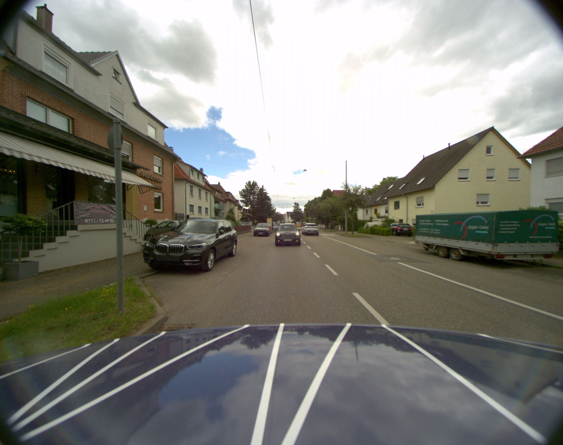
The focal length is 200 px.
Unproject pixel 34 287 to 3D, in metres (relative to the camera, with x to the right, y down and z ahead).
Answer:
(-6.06, 1.52, 4.83)

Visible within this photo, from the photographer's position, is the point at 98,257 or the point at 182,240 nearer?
the point at 182,240

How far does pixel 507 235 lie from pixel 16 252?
15371 millimetres

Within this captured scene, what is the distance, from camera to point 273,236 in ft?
82.7

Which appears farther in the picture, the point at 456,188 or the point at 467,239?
the point at 456,188

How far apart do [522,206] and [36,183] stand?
37765 mm

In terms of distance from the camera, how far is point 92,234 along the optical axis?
23.4ft

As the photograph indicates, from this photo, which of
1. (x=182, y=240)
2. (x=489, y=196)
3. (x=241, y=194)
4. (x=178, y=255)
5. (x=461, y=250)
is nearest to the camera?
(x=178, y=255)

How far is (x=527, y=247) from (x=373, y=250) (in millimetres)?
6317

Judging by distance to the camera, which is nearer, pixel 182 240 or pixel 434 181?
pixel 182 240

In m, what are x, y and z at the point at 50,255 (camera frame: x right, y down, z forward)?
(-6.90, 0.92, 5.87)

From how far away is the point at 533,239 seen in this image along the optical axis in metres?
6.83

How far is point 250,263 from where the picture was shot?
27.7 ft

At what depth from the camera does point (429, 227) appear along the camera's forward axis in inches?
389

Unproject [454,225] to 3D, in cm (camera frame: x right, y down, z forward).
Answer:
(737, 4, 850)

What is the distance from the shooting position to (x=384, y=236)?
76.9 ft

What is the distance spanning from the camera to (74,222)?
7935mm

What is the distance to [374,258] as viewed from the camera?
961 cm

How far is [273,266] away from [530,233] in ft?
29.6

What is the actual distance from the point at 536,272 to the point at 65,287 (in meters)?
14.5

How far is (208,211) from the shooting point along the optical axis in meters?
36.8

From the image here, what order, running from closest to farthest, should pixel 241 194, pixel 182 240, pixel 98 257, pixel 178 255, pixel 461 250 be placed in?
pixel 178 255 → pixel 182 240 → pixel 98 257 → pixel 461 250 → pixel 241 194

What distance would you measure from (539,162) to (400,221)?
14604 mm
